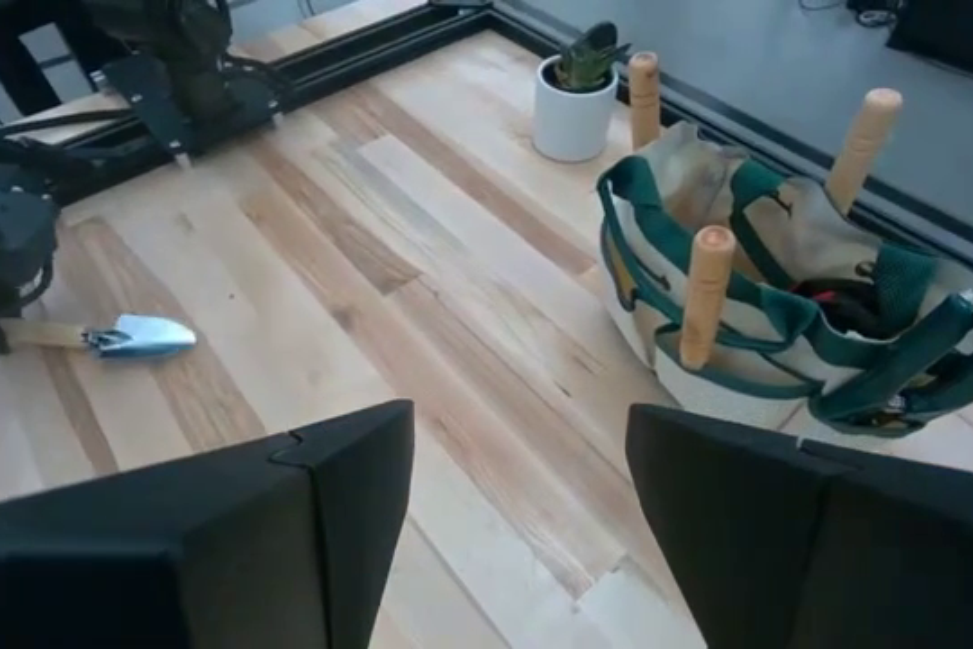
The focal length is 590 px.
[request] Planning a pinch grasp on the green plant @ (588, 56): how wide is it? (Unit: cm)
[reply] Around 4.7cm across.
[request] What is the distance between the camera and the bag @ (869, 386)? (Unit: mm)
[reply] The bag @ (869, 386) sits about 270mm away.
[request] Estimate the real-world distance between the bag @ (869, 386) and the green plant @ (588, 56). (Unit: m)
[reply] That's roughly 0.396m.
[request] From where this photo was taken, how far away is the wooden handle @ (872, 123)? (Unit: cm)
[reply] 28.5cm, roughly.
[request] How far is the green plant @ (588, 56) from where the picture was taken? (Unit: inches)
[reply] I'd estimate 21.3in.
